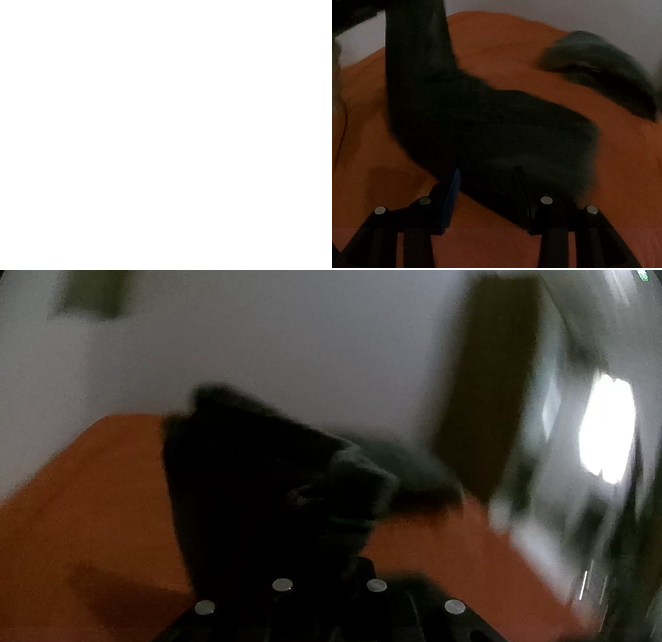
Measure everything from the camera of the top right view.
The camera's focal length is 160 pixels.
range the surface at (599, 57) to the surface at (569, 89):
15.9 cm
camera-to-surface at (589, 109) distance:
37.9 cm
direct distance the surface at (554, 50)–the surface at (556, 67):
5.7 cm
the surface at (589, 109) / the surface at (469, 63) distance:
38.6 cm
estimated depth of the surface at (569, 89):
41.7 cm
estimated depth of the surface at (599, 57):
37.1 cm
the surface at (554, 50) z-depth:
40.9 cm
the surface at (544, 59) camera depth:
44.0 cm
